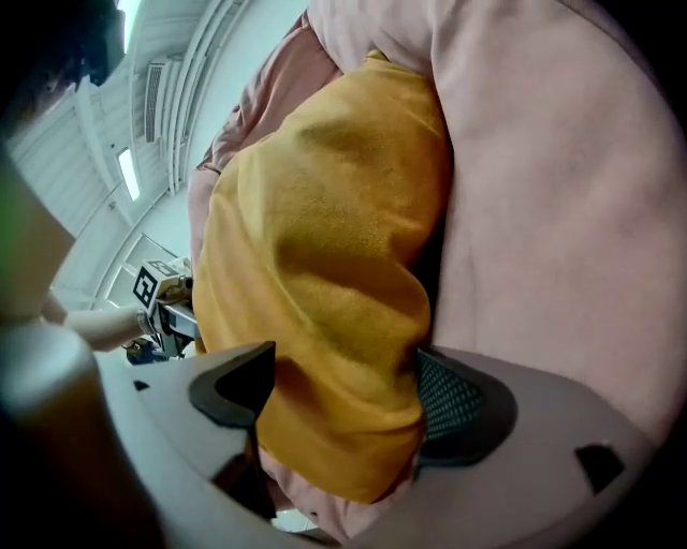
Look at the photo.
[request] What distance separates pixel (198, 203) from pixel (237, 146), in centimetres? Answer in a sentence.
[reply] The segment joining pixel (198, 203) and pixel (237, 146) has a length of 17.9 cm.
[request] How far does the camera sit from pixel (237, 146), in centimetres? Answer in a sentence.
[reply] From where the picture was taken, pixel (237, 146) is about 24.8 cm away.
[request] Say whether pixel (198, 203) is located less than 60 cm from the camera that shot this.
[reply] yes
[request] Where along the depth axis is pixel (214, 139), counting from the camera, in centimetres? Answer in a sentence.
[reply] The camera is separated from pixel (214, 139) by 26.6 cm.
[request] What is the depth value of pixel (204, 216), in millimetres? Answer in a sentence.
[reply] Pixel (204, 216) has a depth from the camera of 299 mm.
